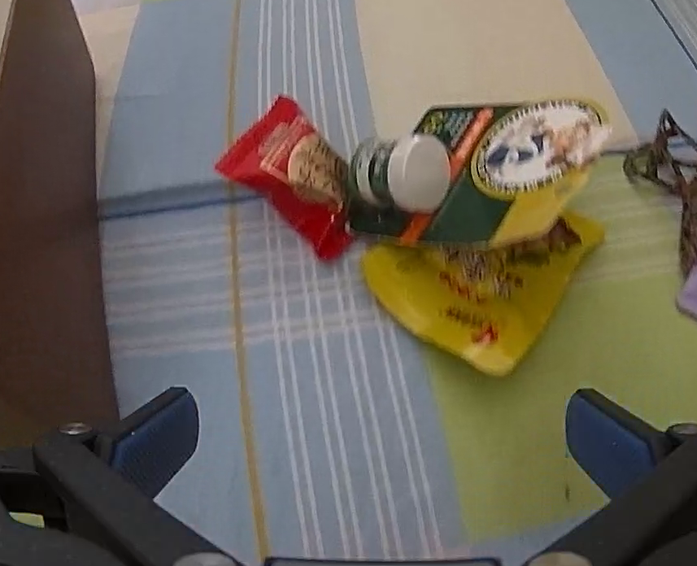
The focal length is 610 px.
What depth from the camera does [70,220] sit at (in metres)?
0.23

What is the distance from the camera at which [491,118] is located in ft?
0.87

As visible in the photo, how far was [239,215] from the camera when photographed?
280mm

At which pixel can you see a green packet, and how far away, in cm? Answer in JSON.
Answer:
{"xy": [500, 169], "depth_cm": 24.2}

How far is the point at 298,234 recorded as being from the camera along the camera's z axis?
0.28 metres

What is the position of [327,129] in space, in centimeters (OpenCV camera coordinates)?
(-1.1, -7.8, 30.3)

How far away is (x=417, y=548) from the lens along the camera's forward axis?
20.7cm

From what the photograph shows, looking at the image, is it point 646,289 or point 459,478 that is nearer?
point 459,478

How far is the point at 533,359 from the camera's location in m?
0.24

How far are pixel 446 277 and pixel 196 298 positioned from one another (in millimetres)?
109

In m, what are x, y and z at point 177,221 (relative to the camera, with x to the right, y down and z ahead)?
(-0.081, -0.028, 0.278)

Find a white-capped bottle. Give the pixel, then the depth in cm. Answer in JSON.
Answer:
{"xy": [402, 171], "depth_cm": 24.0}

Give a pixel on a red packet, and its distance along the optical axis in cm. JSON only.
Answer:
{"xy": [285, 171], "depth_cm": 25.4}

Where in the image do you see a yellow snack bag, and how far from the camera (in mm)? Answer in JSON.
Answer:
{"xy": [477, 299], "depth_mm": 247}

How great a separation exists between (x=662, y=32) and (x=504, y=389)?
283 mm

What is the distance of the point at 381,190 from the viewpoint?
9.74 inches

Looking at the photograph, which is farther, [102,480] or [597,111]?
[597,111]

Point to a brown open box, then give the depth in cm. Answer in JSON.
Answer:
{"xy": [46, 185], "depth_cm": 20.2}

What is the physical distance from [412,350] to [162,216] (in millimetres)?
134

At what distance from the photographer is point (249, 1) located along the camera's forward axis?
0.36 m

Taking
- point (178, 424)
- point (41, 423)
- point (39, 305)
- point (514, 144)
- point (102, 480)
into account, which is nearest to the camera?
point (102, 480)

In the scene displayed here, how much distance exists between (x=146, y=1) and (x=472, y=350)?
31.2 cm
